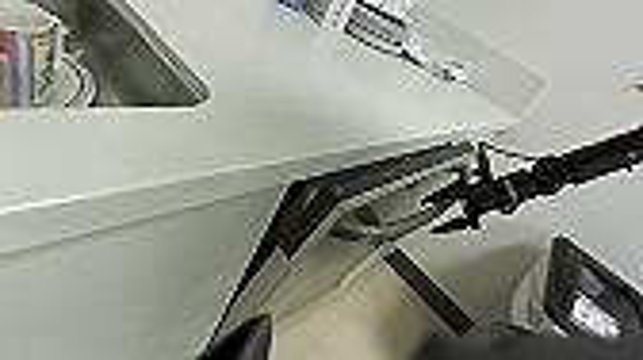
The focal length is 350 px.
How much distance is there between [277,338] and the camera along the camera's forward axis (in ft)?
3.917

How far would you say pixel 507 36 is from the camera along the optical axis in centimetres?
124.5

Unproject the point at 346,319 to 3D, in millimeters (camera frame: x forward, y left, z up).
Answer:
(1388, -100, -558)

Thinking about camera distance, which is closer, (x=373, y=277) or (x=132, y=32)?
(x=132, y=32)

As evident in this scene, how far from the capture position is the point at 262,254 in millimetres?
581

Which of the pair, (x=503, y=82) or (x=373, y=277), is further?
(x=373, y=277)

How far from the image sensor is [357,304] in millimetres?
1480

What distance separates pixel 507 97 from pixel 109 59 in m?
1.263

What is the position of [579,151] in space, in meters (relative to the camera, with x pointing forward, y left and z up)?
(0.654, -0.487, 0.055)

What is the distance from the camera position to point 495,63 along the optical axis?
1.280 m

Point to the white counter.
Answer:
[239,124]

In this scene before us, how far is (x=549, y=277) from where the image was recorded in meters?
0.955

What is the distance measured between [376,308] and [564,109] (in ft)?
3.434

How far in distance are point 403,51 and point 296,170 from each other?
92.4 cm

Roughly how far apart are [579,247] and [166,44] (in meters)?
1.435

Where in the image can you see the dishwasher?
[315, 243]

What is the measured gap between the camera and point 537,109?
4.048ft

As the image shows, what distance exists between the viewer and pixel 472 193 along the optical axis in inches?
28.29

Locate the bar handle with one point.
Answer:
(399,227)

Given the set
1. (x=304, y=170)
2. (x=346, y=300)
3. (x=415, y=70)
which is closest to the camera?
(x=304, y=170)
